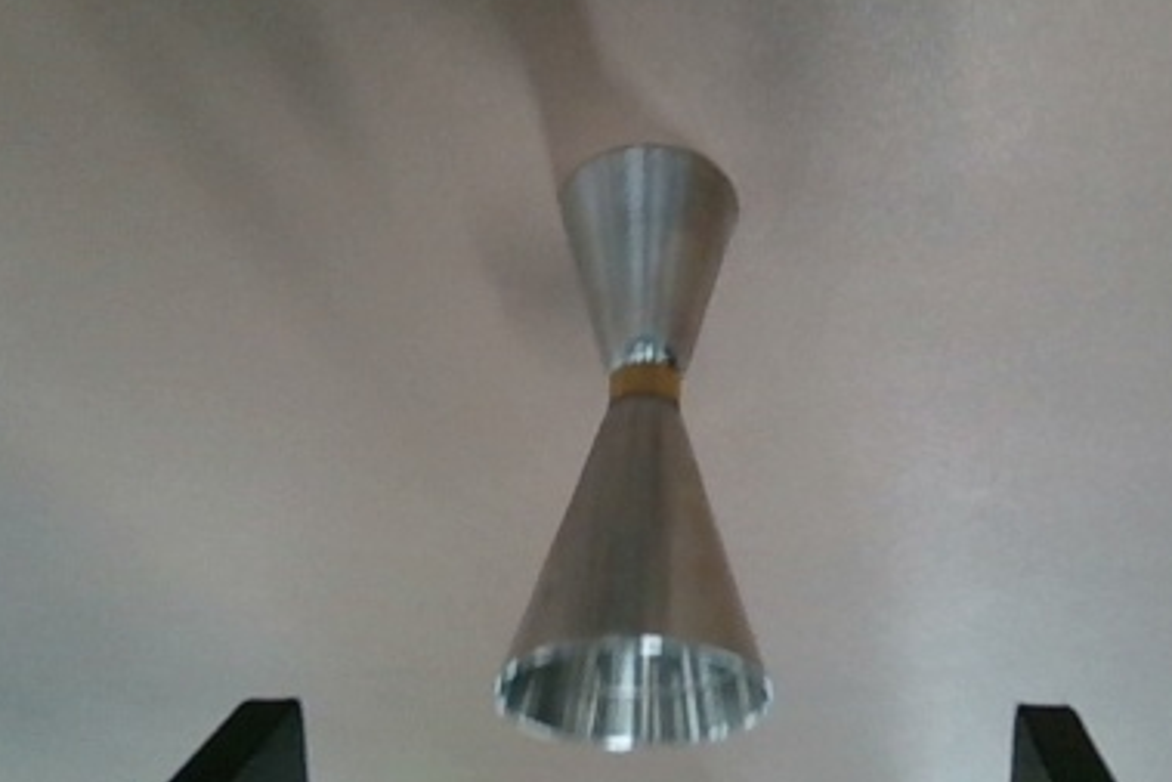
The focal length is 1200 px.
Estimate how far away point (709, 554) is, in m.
0.209
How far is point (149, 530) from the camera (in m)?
0.387
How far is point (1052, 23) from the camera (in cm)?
23.7
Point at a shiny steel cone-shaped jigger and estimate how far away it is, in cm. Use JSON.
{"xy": [678, 672], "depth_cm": 21.2}
